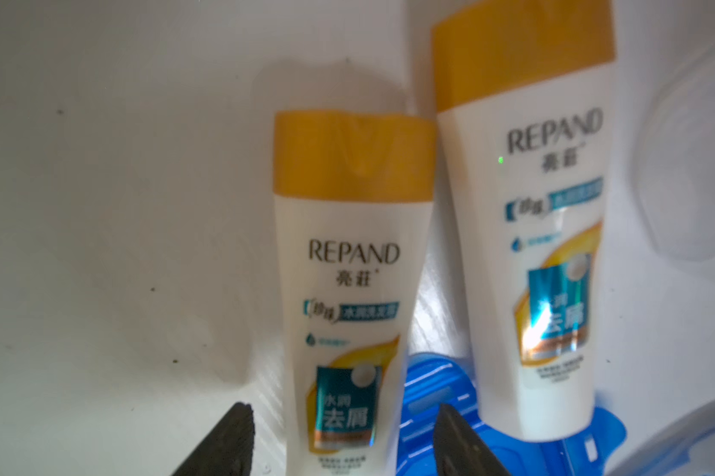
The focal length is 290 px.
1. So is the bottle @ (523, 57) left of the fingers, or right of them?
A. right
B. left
A
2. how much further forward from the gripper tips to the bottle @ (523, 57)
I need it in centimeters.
1.4 cm.
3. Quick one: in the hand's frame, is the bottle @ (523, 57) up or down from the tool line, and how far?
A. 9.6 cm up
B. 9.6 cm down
A
